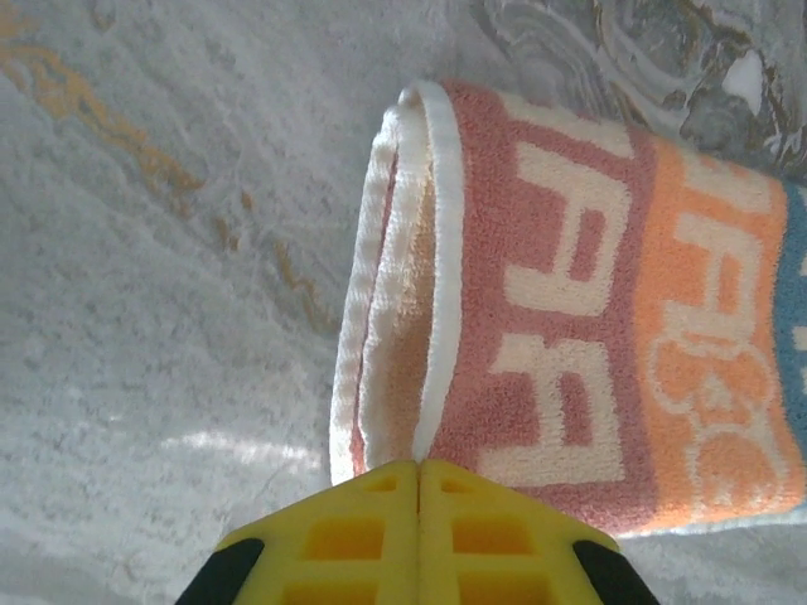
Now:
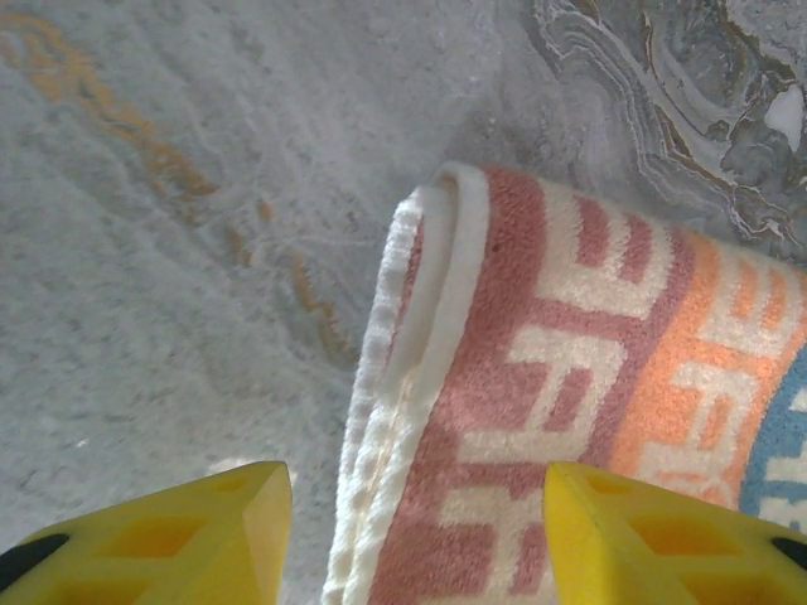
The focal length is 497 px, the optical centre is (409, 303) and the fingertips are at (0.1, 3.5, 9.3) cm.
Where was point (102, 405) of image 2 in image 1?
[119, 376]
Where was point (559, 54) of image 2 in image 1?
[510, 41]
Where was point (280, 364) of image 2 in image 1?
[270, 336]
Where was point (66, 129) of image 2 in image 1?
[71, 140]
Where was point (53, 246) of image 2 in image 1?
[67, 241]
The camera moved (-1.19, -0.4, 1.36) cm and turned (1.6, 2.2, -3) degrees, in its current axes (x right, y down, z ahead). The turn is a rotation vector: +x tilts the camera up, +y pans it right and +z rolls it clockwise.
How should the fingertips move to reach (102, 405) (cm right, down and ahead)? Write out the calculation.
Same point in image 1: (119, 376)
Lens distortion: small
Corrected for the turn = (119, 376) rotated by (-1.6, -2.2, 3) degrees = (88, 376)
Parallax in y = 376 - 405 = -29 px
Pixels from centre = 376 - 303 = 73 px
Depth = (focal length * move down - pixels from centre * move ahead) / parallax = (497 * (-0.4) - 73 * 1.36) / (-29) = (-198.8 - 99.28) / (-29) = -298.08 / (-29) = 10.3 cm
Right of the camera = (x - centre x) * depth / focal length = (102 - 409) * 10.3 / 497 = -6.4 cm
Down from the camera = (y - centre y) * depth / focal length = (405 - 303) * 10.3 / 497 = 2.1 cm
Offset = (right, down, depth) - fingertips = (-6.4, 2.1, 10.3) - (0.1, 3.5, 9.3) = (-6.5, -1.4, 1.0) cm
If I closed now, would that point be between the fingertips? no
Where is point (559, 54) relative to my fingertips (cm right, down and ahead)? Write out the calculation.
Same point in image 1: (510, 41)
Lens distortion: small
Corrected for the turn = (510, 41) rotated by (-1.6, -2.2, 3) degrees = (502, 65)
Parallax in x = 502 - 559 = -57 px
Pixels from centre = 502 - 409 = 93 px
Depth = (focal length * move right - pixels from centre * move ahead) / parallax = (497 * (-1.19) - 93 * 1.36) / (-57) = (-591.43 - 126.48) / (-57) = -717.91 / (-57) = 12.6 cm
Right of the camera = (x - centre x) * depth / focal length = (559 - 409) * 12.6 / 497 = 3.8 cm
Down from the camera = (y - centre y) * depth / focal length = (54 - 303) * 12.6 / 497 = -6.3 cm
Offset = (right, down, depth) - fingertips = (3.8, -6.3, 12.6) - (0.1, 3.5, 9.3) = (3.7, -9.8, 3.3) cm
If I closed now, would that point be between the fingertips? no
